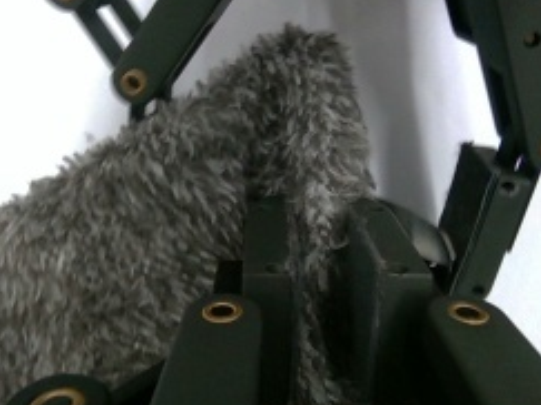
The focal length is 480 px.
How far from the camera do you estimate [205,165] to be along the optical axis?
0.097m

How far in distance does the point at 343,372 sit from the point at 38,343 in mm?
61

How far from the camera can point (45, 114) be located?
167 mm

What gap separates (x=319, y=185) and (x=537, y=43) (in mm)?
56

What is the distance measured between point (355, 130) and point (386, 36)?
3.83 inches

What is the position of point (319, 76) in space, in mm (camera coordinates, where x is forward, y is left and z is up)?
(99, -10, 26)

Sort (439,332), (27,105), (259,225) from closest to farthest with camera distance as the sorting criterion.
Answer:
(439,332)
(259,225)
(27,105)

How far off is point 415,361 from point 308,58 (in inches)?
2.44

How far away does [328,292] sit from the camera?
0.089 m

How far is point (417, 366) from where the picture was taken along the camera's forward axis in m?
0.074

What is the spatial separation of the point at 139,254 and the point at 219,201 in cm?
1.9

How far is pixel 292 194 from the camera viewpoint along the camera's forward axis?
3.79 inches

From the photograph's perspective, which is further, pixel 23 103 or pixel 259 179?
pixel 23 103

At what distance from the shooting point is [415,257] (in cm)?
7.7

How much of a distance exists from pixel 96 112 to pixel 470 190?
0.404 feet

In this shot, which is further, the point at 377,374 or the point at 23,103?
the point at 23,103

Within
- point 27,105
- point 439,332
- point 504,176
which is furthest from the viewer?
point 27,105

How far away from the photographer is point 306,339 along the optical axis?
85 mm

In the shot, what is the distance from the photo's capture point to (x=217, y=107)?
10.0cm

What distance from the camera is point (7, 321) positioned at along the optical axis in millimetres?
97

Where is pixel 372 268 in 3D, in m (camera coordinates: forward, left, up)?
(0.076, -0.016, -0.010)

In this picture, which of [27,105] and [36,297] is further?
[27,105]

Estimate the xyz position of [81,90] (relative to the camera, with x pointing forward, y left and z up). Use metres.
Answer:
(0.170, 0.067, 0.040)
